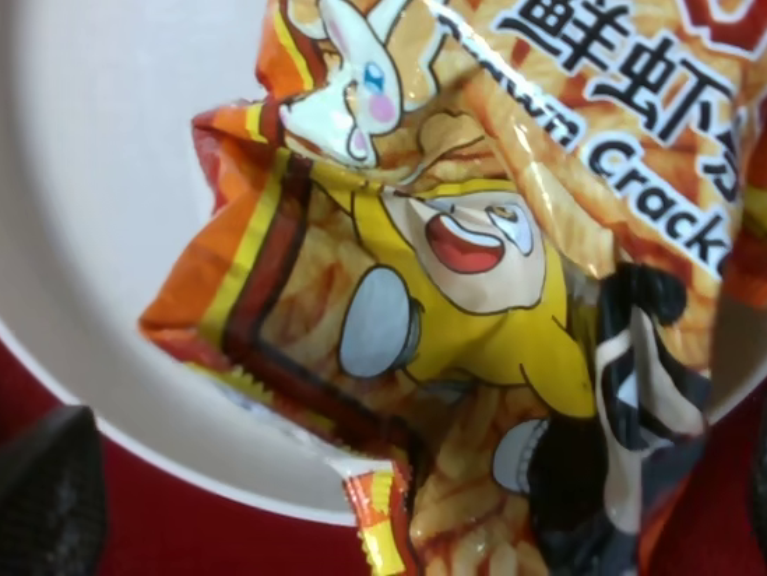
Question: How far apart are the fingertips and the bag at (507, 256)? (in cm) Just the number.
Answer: 7.1

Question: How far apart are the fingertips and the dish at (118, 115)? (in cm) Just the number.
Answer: 13.4

